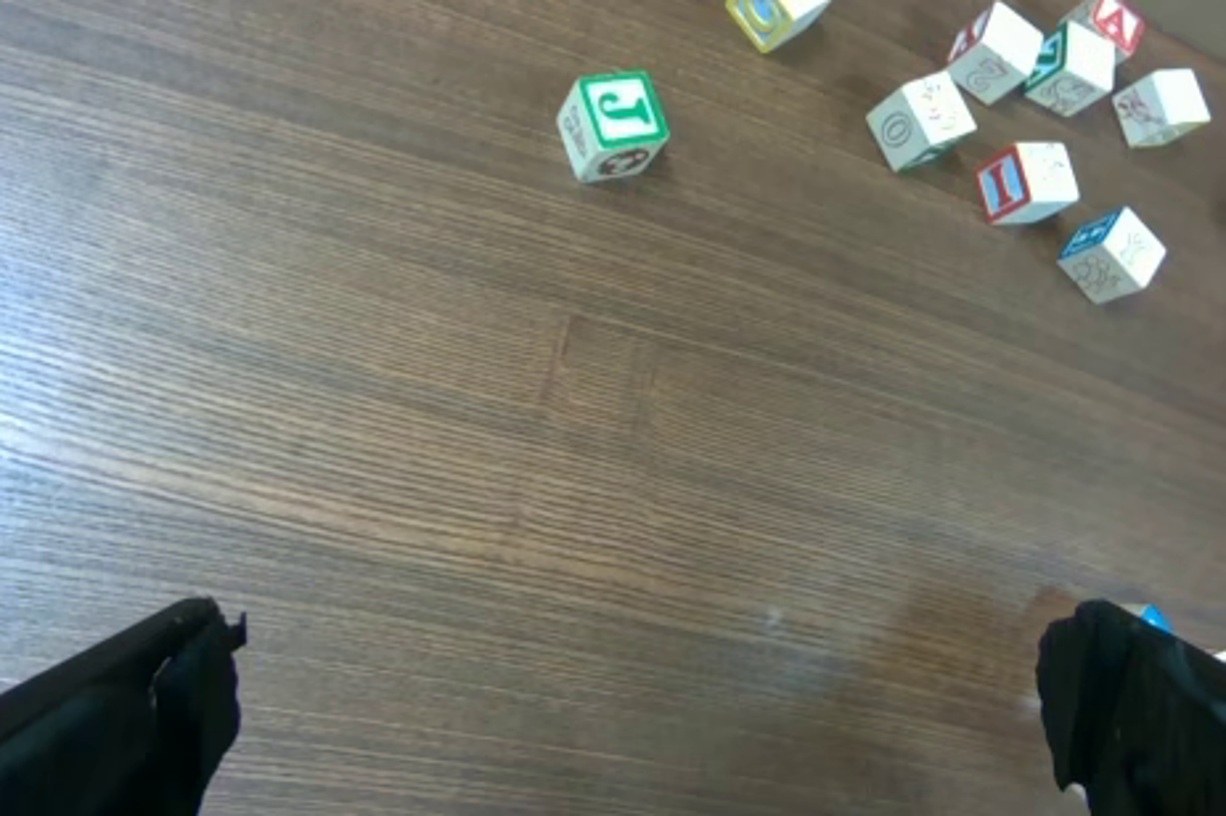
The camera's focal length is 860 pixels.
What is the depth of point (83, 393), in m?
0.26
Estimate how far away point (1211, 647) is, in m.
0.39
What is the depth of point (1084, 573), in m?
0.38
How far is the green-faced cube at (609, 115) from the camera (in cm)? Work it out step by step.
Actual size: about 3.9 cm
Edges: (600, 76), (625, 176)
Apparent size = sqrt((625 - 600)^2 + (176 - 76)^2) = 103 px
Distance = focal length * actual size / apparent size = 860 * 3.9 / 103 = 32.6 cm
